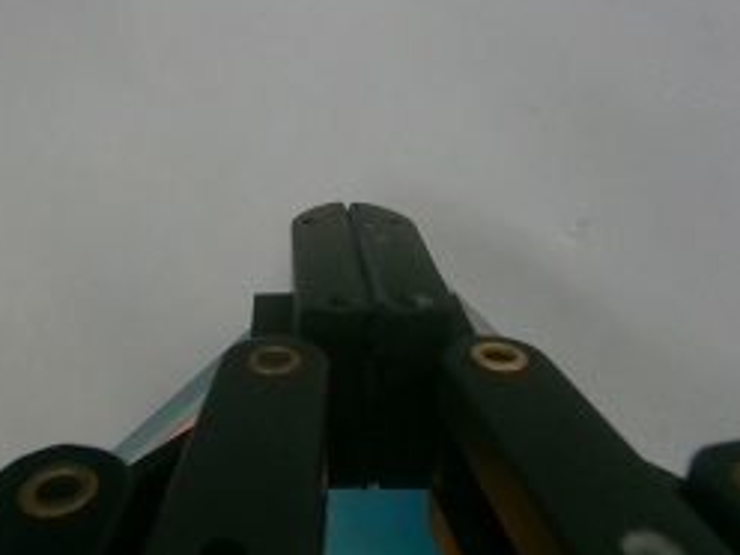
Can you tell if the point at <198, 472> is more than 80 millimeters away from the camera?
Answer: No
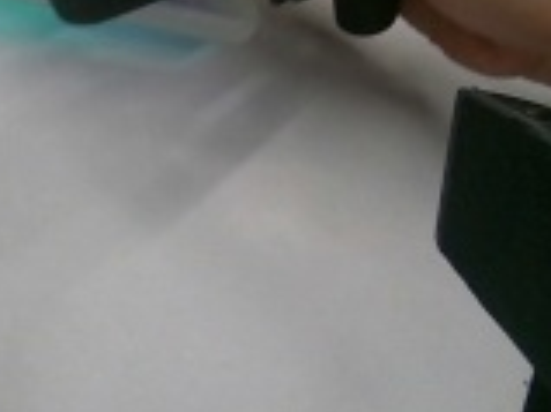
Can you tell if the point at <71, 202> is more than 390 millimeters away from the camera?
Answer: No
